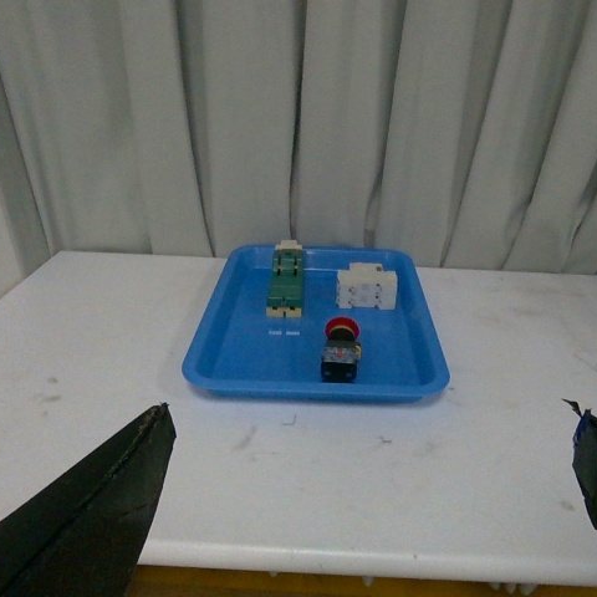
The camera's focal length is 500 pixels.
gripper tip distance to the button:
405 millimetres
